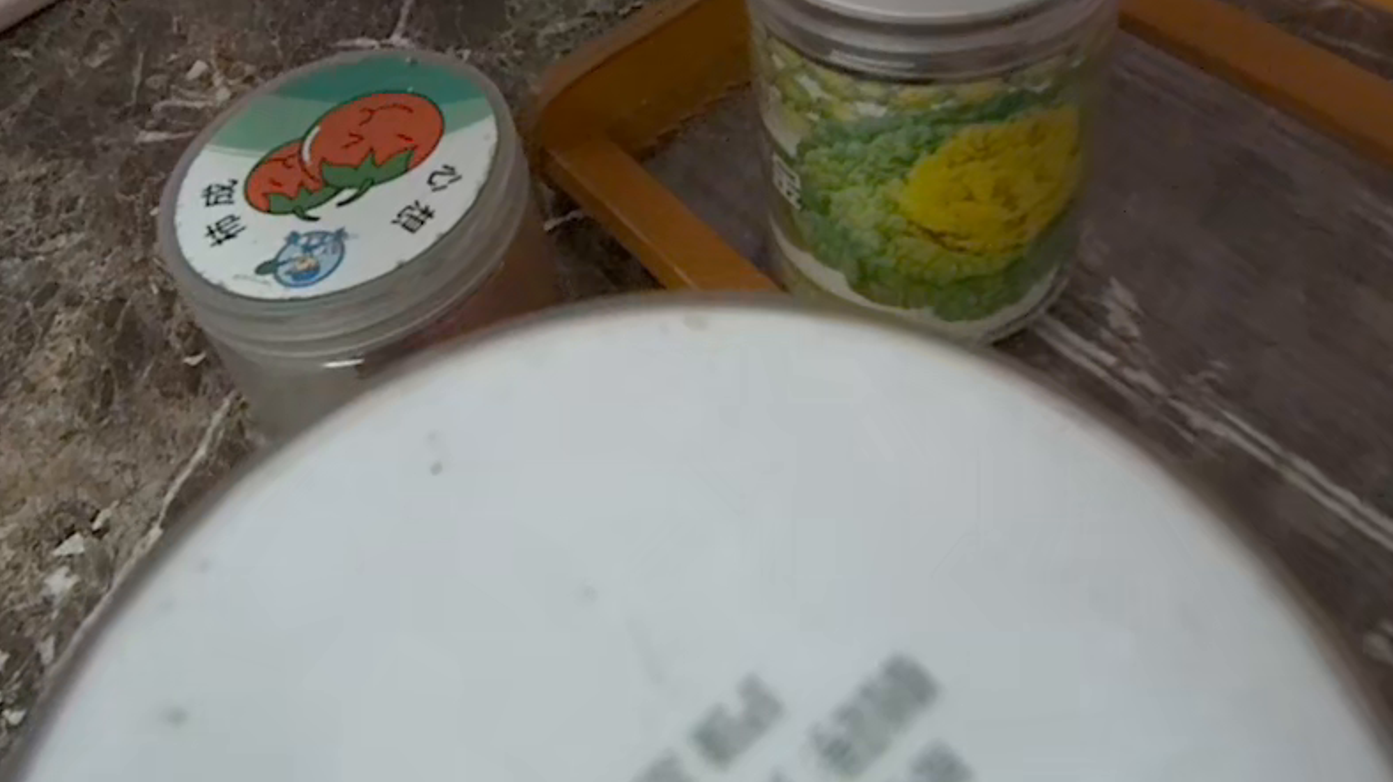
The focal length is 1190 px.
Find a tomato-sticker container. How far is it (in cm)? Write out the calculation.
Location: (347, 216)
Edges: (186, 303), (520, 139)
Span in pixels = √((520 - 186)² + (303 - 139)²) = 372 px
Actual span ≈ 8.1 cm
Distance from the camera = focal length × actual span / span in pixels = 1190 × 8.1 / 372 = 25.9 cm
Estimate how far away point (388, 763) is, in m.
0.07
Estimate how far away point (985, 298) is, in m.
0.29
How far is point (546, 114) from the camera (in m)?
0.36
